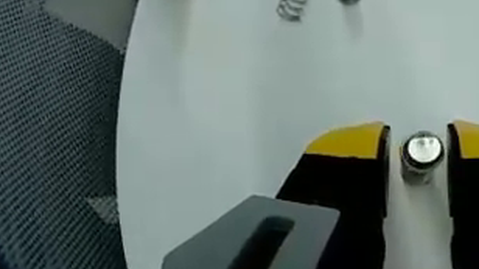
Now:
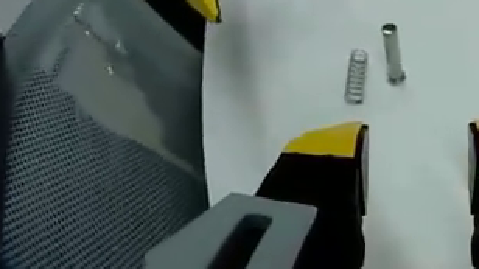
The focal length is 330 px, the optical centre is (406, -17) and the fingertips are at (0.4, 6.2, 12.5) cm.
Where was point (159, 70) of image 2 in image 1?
out of view
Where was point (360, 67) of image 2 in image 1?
out of view
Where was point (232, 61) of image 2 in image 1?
out of view
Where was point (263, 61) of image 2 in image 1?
out of view
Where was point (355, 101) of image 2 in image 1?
[291, 17]
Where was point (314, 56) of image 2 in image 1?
out of view
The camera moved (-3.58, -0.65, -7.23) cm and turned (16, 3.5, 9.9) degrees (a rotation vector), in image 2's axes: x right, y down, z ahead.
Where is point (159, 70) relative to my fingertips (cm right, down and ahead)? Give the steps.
Same point in image 1: out of view, so can't triangulate
Depth ≈ 24.1 cm
Right of the camera ≈ -23.5 cm
Down from the camera ≈ 8.3 cm
Offset = (right, down, depth) - fingertips = (-23.5, 8.3, 24.1) - (0.4, 6.2, 12.5) = (-23.9, 2.1, 11.6) cm
Would the fingertips close on that exact spot? no
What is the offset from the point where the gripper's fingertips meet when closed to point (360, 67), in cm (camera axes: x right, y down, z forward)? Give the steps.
Same point in image 1: out of view, so can't triangulate
Depth ≈ 28.1 cm
Right of the camera ≈ -4.0 cm
Down from the camera ≈ 7.4 cm
Offset = (right, down, depth) - fingertips = (-4.0, 7.4, 28.1) - (0.4, 6.2, 12.5) = (-4.4, 1.2, 15.6) cm
Would the fingertips close on that exact spot? no
